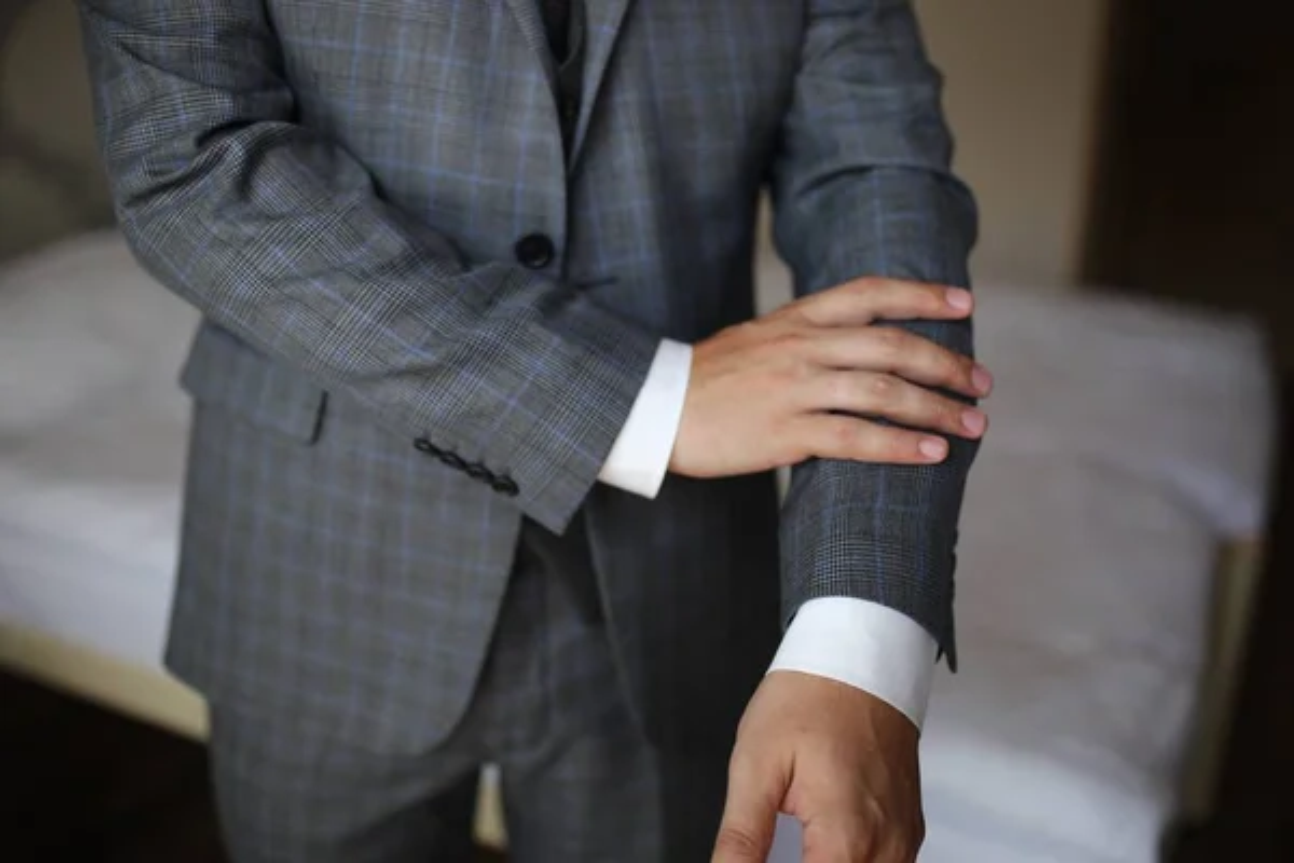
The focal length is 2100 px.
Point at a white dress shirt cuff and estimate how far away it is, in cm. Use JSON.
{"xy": [863, 650], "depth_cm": 111.6}
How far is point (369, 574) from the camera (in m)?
1.343
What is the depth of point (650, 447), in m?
1.202
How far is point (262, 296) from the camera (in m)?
1.177
